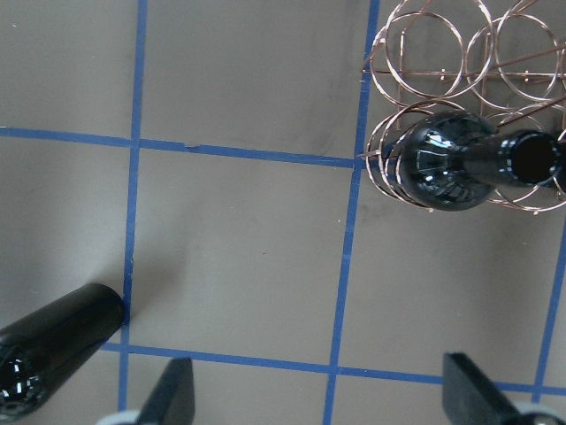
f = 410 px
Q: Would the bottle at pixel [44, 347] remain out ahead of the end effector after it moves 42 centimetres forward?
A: no
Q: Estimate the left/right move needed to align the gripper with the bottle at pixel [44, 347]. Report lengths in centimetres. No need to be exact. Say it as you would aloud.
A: left by twenty-one centimetres
